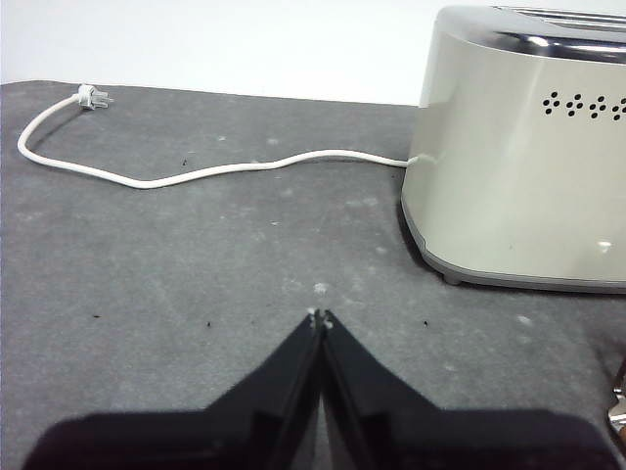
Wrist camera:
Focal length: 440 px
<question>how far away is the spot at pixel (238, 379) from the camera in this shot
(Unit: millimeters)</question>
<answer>approximately 256 millimeters</answer>
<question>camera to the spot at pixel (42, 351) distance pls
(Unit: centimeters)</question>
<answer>approximately 26.3 centimeters</answer>
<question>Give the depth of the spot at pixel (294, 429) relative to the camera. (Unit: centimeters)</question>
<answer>approximately 8.7 centimeters</answer>
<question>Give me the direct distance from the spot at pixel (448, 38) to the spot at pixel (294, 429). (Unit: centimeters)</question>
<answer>approximately 28.2 centimeters</answer>
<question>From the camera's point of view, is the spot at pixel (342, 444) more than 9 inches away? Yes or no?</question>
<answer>no</answer>
